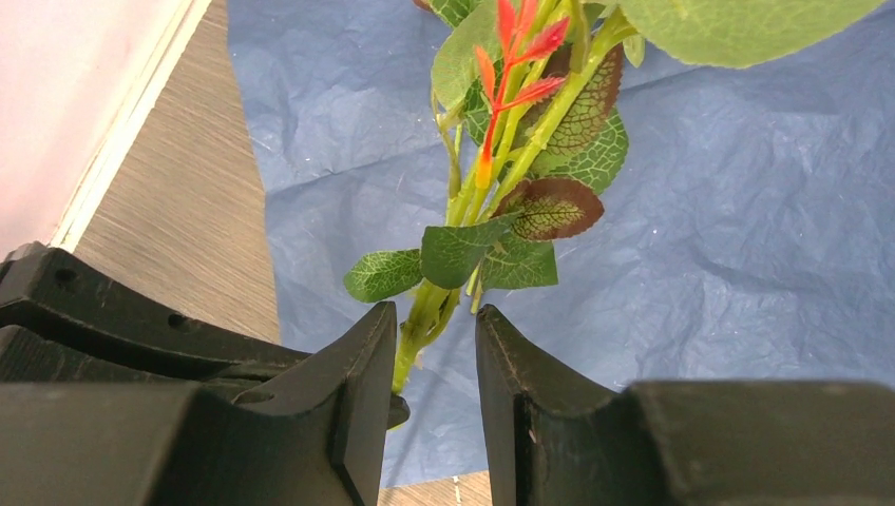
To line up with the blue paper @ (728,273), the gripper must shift right.
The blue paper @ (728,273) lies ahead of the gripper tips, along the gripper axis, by 120 mm.
